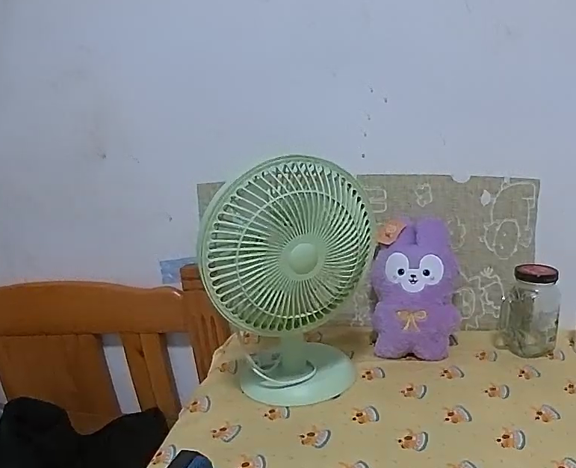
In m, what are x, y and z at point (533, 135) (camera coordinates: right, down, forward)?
(0.399, -0.182, 0.689)

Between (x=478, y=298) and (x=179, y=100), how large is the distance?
25.29 inches

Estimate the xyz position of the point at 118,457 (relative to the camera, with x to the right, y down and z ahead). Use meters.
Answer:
(-0.379, 0.432, 0.837)

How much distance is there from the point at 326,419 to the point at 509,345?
34.3 centimetres

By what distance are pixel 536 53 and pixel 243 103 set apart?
0.502 meters

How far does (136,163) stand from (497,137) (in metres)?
0.640

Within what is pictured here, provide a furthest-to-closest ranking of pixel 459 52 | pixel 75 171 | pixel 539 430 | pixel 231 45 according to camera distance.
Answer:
pixel 75 171, pixel 231 45, pixel 459 52, pixel 539 430

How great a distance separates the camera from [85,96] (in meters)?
0.829

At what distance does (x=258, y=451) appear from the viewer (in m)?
0.493

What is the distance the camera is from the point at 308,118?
0.760 metres

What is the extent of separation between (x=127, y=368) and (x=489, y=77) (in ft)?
2.883

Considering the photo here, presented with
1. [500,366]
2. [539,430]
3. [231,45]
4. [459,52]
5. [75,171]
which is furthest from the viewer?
[75,171]

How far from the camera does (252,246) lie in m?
0.508

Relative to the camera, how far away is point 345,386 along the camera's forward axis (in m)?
0.616

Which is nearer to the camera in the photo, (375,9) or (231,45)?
(375,9)

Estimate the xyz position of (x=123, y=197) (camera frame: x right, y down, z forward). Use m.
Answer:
(-0.318, -0.079, 0.848)

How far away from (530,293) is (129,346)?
750 mm

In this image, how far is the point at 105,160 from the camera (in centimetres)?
84.2

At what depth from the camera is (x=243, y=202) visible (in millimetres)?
499

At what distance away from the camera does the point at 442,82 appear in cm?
70.6

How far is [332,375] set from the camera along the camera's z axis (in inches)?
24.80

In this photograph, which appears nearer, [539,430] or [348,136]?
[539,430]
